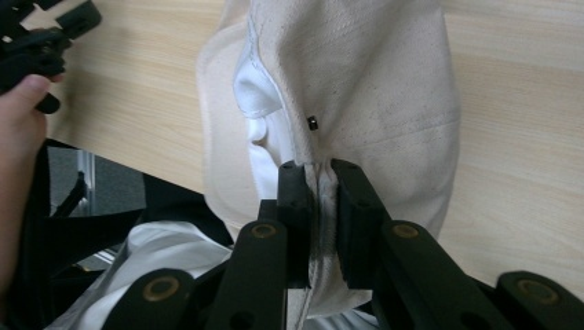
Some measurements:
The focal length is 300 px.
the depth at the spot at pixel x=99, y=239? Answer in a sentence.
Answer:
Its depth is about 542 millimetres.
How far away from the viewer does the spot at pixel x=486, y=171 sit? Answer in a sentence.
Answer:
The spot at pixel x=486, y=171 sits about 236 millimetres away.
Please verify whether the lens is less than 200 millimetres from the spot at pixel x=203, y=136. Write 1 for yes and 0 for no.
Answer:
0
Is the spot at pixel x=237, y=315 farther from the camera than the spot at pixel x=84, y=255? Write 1 for yes and 0 for no.
Answer:
0
